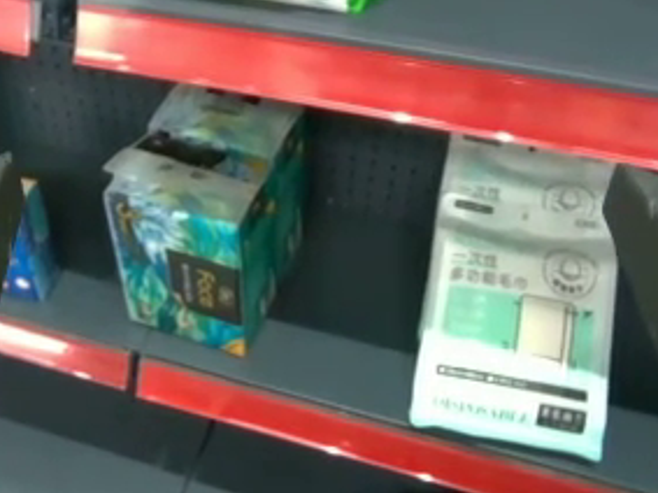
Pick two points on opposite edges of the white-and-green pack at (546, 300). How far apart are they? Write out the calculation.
True size ≈ 17.2 cm
Edges: (429, 284), (613, 310)
Apparent size = √((613 − 429)² + (310 − 284)²) = 186 px
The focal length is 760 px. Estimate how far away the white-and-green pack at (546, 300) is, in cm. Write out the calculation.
Depth = focal length × true size ÷ apparent size = 760 × 17.2 ÷ 186 = 70.3 cm
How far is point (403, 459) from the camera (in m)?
0.706
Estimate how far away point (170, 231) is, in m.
0.673
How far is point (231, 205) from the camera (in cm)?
65.3
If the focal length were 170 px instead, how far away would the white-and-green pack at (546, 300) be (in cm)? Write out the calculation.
Depth = focal length × true size ÷ apparent size = 170 × 17.2 ÷ 186 = 15.7 cm
